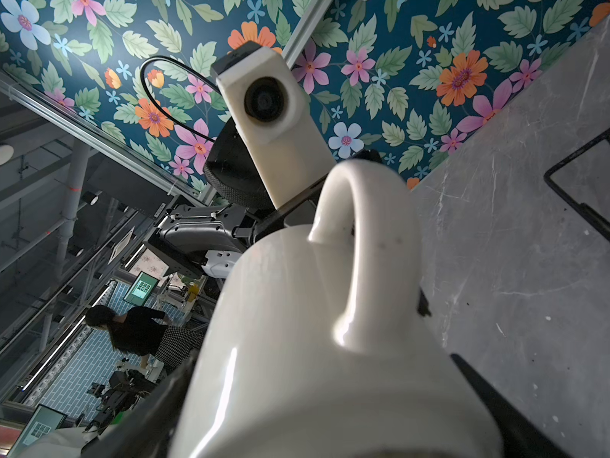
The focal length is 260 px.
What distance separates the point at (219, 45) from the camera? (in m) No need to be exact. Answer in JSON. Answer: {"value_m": 0.55}
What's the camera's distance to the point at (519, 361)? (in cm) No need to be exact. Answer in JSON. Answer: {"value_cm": 28}
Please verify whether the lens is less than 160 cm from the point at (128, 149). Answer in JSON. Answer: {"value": true}
